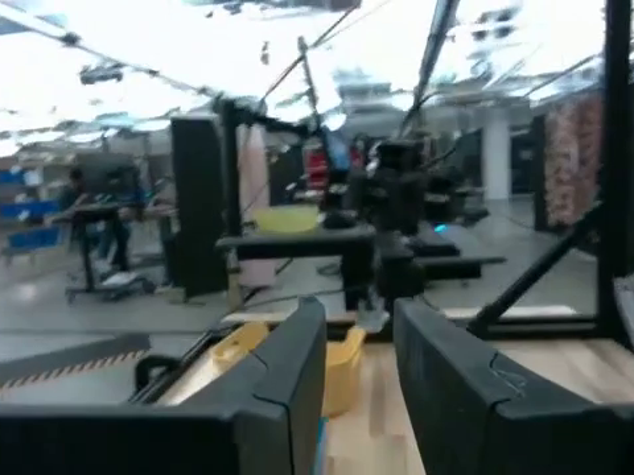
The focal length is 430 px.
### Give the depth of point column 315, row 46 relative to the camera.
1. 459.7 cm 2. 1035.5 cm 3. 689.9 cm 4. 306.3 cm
1

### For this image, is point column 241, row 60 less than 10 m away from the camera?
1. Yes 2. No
1

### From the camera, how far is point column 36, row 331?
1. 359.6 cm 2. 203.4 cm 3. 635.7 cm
1

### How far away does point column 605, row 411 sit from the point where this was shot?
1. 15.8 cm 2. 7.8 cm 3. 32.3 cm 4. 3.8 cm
4

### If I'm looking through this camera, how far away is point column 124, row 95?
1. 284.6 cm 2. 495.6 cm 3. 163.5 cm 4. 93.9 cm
2

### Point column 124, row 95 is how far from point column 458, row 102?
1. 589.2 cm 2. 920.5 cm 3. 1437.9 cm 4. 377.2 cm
4

